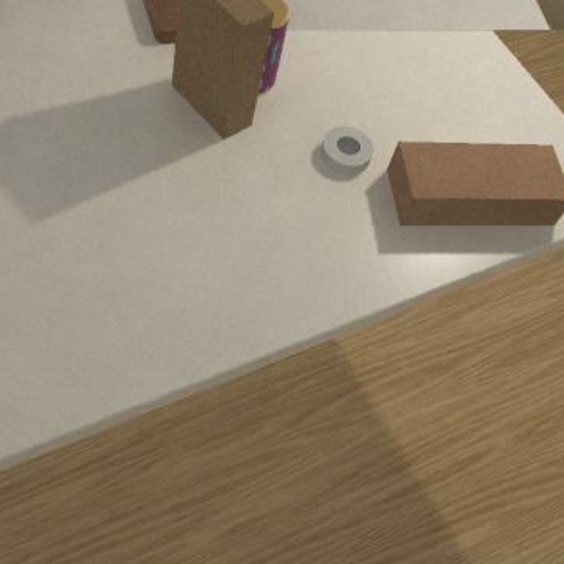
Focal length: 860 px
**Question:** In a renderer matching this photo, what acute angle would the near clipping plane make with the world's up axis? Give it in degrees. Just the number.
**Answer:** 56

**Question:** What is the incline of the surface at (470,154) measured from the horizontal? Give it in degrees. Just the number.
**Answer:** 0

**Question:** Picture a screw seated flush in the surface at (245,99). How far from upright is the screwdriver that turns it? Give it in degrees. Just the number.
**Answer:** 90

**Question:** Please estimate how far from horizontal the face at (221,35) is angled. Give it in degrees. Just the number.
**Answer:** 90

